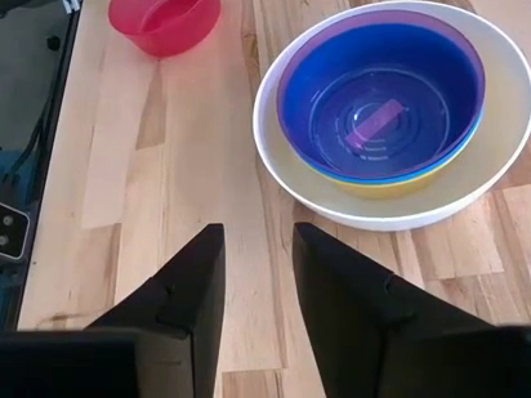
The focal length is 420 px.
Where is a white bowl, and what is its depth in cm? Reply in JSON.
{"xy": [512, 128], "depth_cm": 21.6}
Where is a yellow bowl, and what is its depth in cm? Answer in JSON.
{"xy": [410, 183], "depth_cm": 22.0}
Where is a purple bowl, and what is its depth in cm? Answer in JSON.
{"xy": [410, 22], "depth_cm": 26.8}
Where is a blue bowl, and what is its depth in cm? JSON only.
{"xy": [333, 89], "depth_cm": 29.5}
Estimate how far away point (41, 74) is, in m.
2.10
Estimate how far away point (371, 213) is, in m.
0.23
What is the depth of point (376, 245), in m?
0.27
